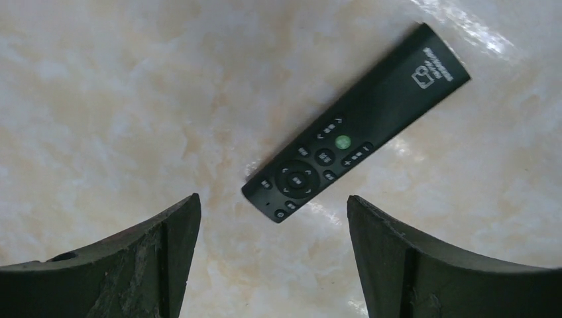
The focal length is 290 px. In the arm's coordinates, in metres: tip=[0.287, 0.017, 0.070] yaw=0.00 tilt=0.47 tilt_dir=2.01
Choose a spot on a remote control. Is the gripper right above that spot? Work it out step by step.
Remote control: pixel (420, 73)
Going straight down, the gripper lands at: (289, 163)
Error right in the image ≈ 0.069 m
Error up in the image ≈ 0.060 m
Image right, in the arm's axes = (cos(yaw), sin(yaw)) = (cos(0.00), sin(0.00)) = (1.000, 0.000)
Image up, in the arm's axes = (-sin(yaw), cos(yaw)) = (0.000, 1.000)
Move = error right * image right + error up * image up = 0.069 * (1.000, 0.000) + 0.060 * (0.000, 1.000) = (0.069, 0.060) m
New position = tip + move = (0.287, 0.017) + (0.069, 0.060) = (0.356, 0.077) m
Distance to move = sqrt(0.069^2 + 0.060^2) = 0.091 m
Lined up (within 0.02 m)? 0.091 >= 0.02, so no
